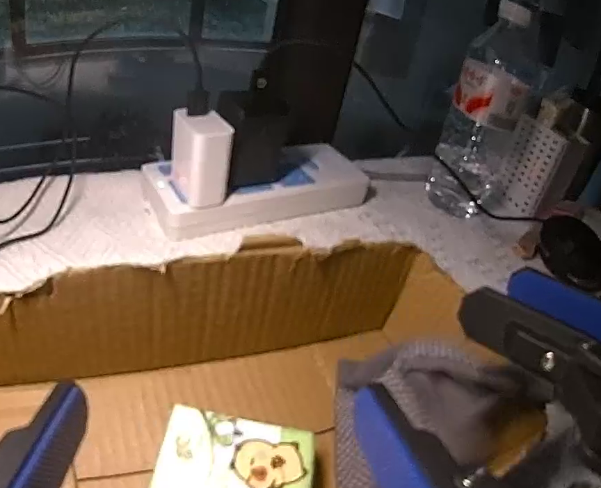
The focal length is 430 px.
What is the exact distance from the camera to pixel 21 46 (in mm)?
298

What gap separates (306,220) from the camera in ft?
1.155

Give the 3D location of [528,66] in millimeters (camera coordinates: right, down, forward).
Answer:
(225, -170, 341)

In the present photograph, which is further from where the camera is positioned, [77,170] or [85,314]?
[77,170]

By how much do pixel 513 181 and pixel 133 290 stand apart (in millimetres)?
453

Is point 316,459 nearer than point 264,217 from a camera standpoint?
Yes

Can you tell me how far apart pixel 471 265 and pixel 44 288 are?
336 millimetres

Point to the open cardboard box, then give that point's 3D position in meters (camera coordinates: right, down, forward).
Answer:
(150, 311), at (-0.066, 0.030, 0.180)

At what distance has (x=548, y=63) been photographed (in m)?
1.294

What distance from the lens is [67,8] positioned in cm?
30.6

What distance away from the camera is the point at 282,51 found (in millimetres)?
434

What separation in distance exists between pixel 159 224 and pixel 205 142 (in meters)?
0.079

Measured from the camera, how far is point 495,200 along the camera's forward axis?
485 mm

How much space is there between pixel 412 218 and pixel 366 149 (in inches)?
7.30

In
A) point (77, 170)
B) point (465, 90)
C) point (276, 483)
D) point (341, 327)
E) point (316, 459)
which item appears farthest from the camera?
point (465, 90)

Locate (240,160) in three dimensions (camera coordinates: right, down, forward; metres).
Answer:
(-0.042, -0.060, 0.299)

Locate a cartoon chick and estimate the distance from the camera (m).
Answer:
[273,466], 0.156 m

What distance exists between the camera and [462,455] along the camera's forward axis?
0.163 m

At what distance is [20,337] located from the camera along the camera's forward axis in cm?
15.3
